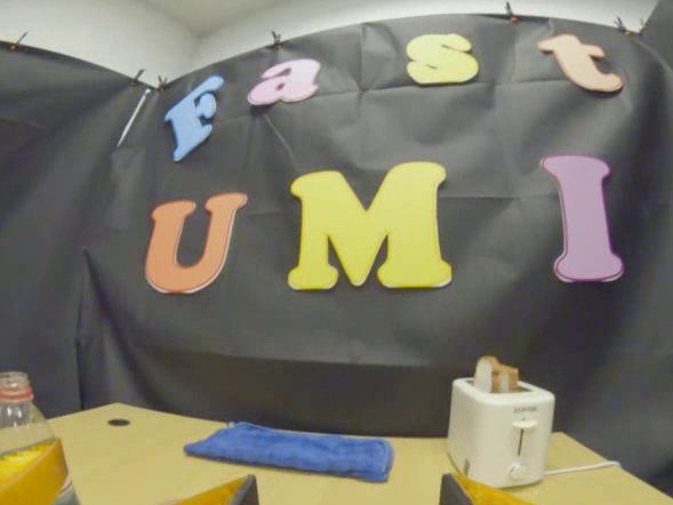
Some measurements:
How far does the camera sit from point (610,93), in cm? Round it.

66 cm

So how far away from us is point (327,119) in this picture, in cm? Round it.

94 cm

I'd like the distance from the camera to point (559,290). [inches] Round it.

24 in

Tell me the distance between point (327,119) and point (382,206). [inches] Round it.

14 in

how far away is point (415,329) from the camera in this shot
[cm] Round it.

69 cm

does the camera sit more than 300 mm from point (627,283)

yes

